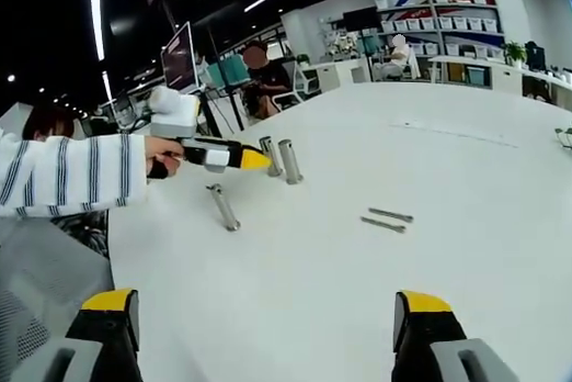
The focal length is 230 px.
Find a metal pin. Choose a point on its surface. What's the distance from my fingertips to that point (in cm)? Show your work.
Where the fingertips would meet: pixel (262, 298), depth ~ 12.5 cm
Metal pin: pixel (295, 176), depth ~ 33.9 cm
Ahead = object depth - fingertip depth = 33.9 - 12.5 = 21.4 cm
Right of the fingertips ~ 5.5 cm
Down from the fingertips ~ -8.5 cm
Total distance = sqrt(ahead**2 + right**2 + down**2) = sqrt(21.4**2 + 5.5**2 + (-8.5)**2) = 23.7 cm
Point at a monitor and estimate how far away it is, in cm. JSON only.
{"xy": [178, 54], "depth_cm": 71.1}
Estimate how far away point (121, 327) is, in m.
0.093
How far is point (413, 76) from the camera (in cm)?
306.7
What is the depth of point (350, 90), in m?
0.864
